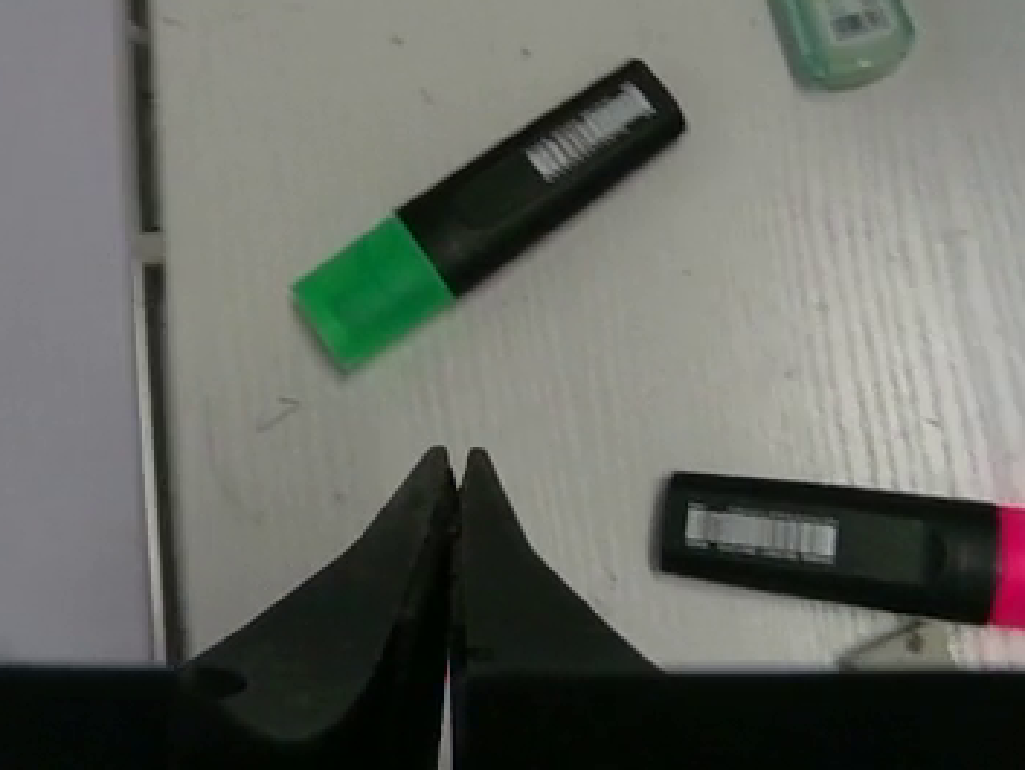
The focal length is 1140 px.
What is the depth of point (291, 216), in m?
0.299
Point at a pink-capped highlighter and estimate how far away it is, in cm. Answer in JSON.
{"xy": [913, 553], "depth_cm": 24.9}
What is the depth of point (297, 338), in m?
0.292
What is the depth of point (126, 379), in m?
0.294
